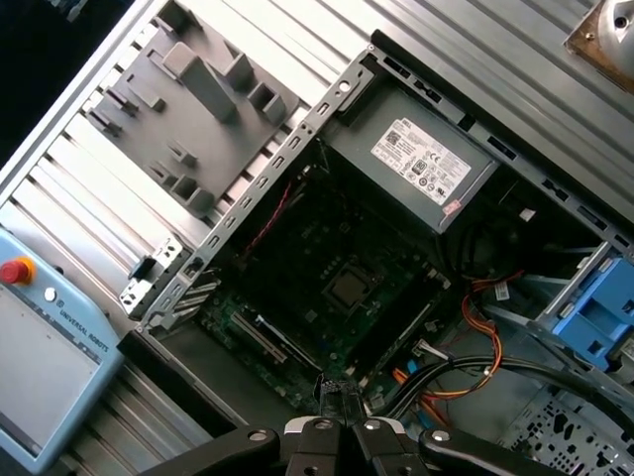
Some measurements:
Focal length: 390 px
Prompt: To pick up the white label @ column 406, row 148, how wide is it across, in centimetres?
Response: around 4.1 cm

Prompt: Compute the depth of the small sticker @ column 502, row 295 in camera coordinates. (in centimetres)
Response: around 43.0 cm

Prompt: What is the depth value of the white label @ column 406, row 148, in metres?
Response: around 0.342 m

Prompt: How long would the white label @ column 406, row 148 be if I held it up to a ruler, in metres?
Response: around 0.077 m

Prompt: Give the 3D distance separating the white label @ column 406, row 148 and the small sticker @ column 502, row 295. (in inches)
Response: around 8.2 in

